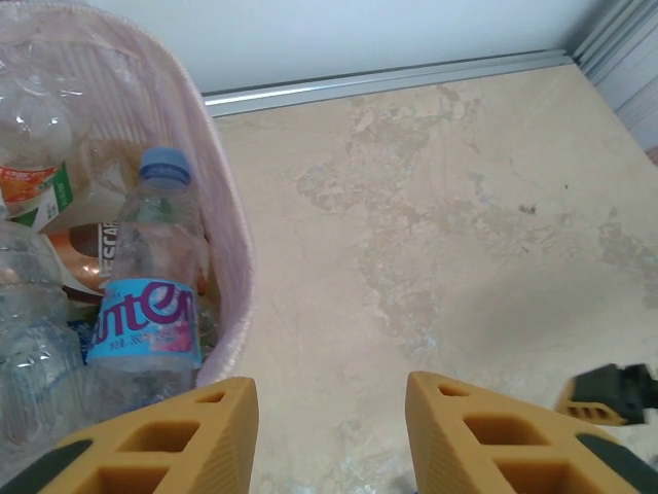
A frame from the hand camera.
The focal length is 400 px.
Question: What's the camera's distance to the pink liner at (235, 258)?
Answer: 197 mm.

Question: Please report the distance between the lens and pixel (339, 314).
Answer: 493 mm.

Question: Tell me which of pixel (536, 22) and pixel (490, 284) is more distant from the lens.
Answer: Pixel (536, 22).

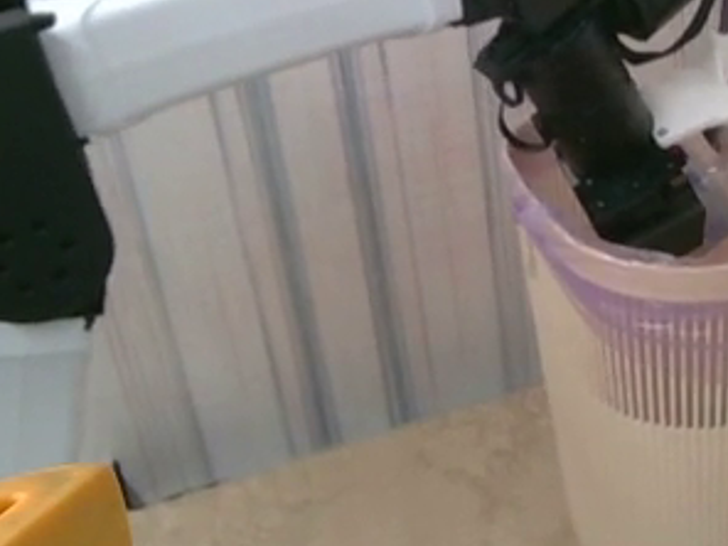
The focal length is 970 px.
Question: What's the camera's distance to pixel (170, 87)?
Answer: 401 mm.

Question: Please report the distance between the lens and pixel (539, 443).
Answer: 809 mm.

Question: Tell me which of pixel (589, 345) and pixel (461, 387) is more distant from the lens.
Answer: Pixel (461, 387).

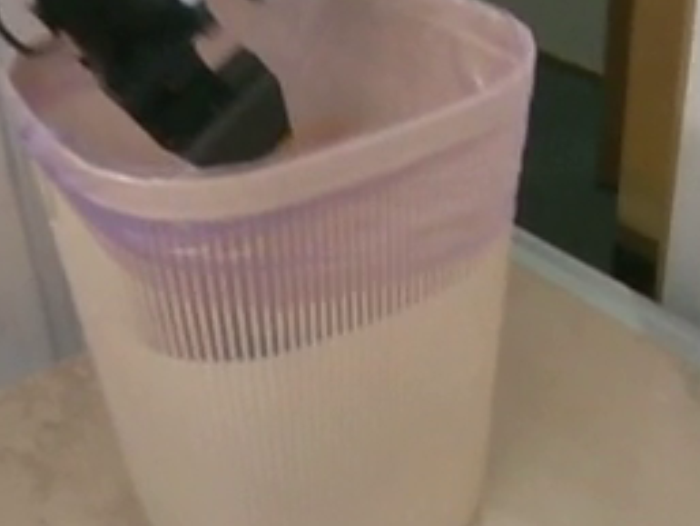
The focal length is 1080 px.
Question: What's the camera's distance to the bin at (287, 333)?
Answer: 506 mm.

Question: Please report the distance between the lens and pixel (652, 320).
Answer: 849 mm.

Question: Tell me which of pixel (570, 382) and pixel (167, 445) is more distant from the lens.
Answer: Pixel (570, 382).

